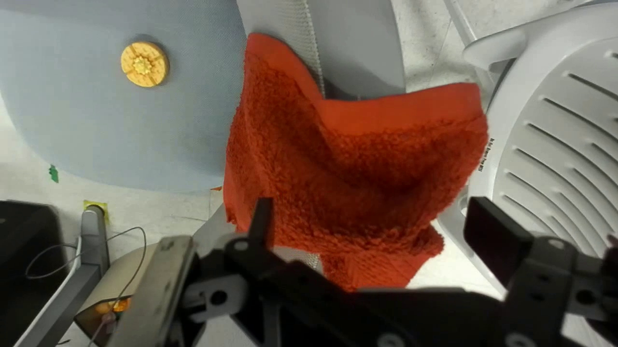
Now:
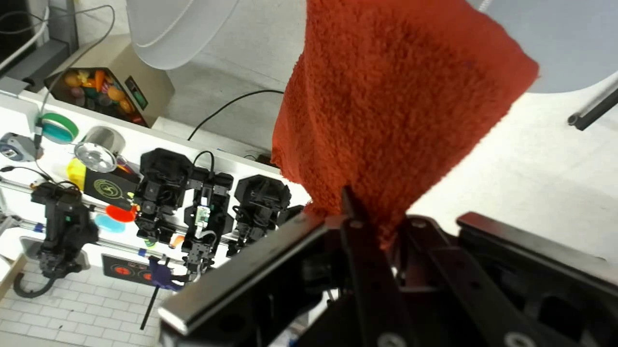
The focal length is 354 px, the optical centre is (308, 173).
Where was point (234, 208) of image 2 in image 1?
out of view
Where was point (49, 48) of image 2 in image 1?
[80, 277]
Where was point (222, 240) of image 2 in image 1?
out of view
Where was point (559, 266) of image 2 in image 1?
on the gripper
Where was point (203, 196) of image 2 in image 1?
out of view
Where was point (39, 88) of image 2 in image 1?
[68, 326]
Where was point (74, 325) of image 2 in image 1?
out of view
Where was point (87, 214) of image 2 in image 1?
out of view
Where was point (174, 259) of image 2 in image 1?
out of view
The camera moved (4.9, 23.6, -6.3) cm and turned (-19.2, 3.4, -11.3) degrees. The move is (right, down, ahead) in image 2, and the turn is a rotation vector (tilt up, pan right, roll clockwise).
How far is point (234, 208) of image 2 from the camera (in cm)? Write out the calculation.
Same point in image 1: out of view, so can't triangulate
Depth by eye ≈ 87.7 cm
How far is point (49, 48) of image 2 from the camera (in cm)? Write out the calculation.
Same point in image 1: (80, 277)
Lens distortion: small
Corrected for the turn = (80, 277) rotated by (19.2, -3.4, 11.3) degrees = (49, 109)
Parallax in y = 109 − 48 = 61 px
Pixels from centre = 109 − 173 = -64 px
Depth = (focal length × move down − pixels from centre × move ahead) ÷ parallax = (354 × 23.6 − (-64) × (-6.3)) ÷ 61 = (8354.4 − 403.2) ÷ 61 = 7951.2 ÷ 61 = 130.3 cm
